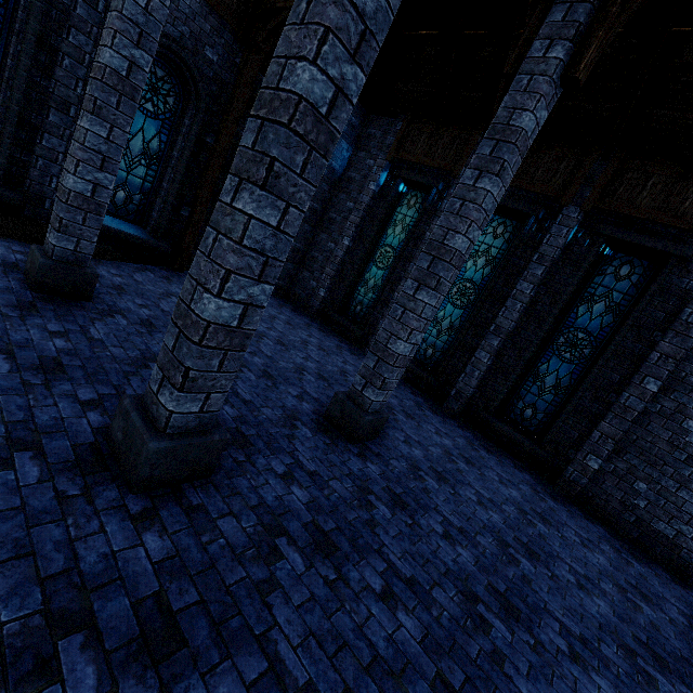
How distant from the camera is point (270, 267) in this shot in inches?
106

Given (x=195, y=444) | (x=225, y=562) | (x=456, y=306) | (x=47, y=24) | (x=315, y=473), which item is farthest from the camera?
(x=456, y=306)

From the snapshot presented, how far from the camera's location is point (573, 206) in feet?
26.3

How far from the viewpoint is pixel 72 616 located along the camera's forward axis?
1.92 m

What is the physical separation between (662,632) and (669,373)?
452 cm

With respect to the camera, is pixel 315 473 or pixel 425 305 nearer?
pixel 315 473

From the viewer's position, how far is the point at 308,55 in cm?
218

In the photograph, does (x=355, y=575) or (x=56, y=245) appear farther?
(x=56, y=245)

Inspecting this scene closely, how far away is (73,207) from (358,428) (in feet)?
16.7

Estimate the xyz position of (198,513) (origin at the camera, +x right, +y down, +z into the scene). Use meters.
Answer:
(-1.23, 1.40, 2.89)

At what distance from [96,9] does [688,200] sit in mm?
11984

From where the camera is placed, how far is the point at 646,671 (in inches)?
145

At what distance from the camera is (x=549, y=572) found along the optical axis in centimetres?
457

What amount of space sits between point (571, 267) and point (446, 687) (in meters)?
8.44

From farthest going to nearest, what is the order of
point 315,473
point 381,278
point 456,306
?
point 381,278 → point 456,306 → point 315,473

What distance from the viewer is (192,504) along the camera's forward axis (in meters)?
2.95

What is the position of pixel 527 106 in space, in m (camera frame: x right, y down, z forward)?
(2.26, -2.98, 4.31)

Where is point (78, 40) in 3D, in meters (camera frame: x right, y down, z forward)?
(-5.06, -5.77, 6.54)

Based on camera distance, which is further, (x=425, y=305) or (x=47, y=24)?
(x=47, y=24)

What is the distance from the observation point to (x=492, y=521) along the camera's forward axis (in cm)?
509

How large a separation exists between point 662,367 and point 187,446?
8554 mm

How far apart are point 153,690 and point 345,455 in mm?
3231

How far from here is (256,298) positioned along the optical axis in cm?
273
